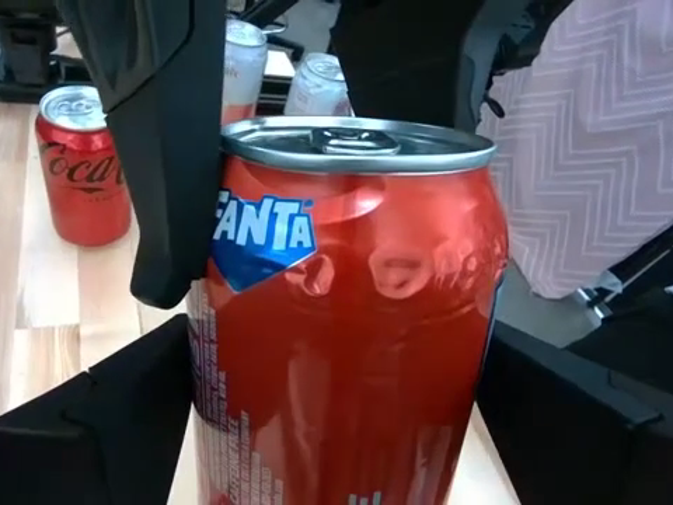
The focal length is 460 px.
<question>Depth of the held red can from the viewer (mm)?</question>
<answer>73 mm.</answer>
<question>In the wrist cam view, is the held red can up or down from where the gripper points, and by how much (mm)?</question>
<answer>Up 22 mm.</answer>
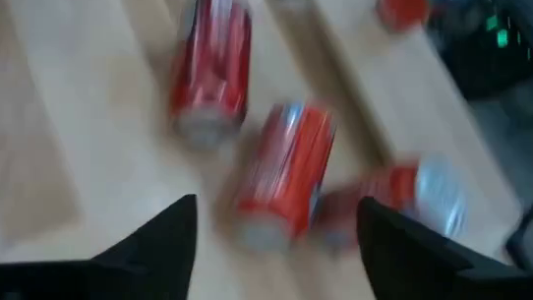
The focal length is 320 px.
<question>Depth of the red cans located at (282, 174) from the viewer (mm)?</question>
<answer>236 mm.</answer>
